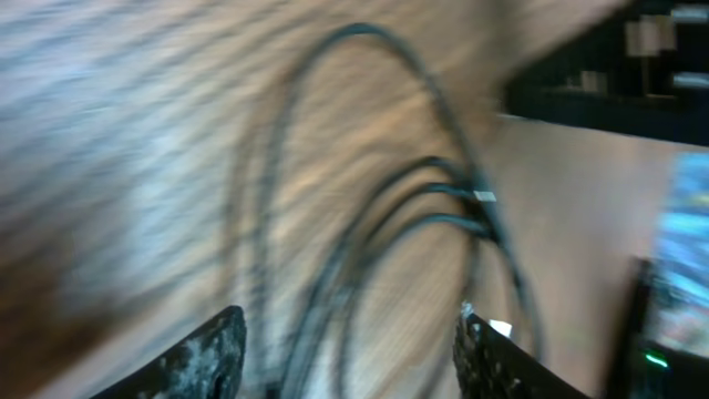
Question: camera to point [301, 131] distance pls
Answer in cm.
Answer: About 13.7 centimeters.

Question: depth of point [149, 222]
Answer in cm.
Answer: Its depth is about 10.3 centimeters.

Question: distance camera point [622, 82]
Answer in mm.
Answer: I'd say 140 millimeters.

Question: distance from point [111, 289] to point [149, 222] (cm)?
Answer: Just about 2.0 centimeters.

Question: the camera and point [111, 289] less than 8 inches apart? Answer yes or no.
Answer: yes

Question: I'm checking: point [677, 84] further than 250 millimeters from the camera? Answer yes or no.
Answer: no

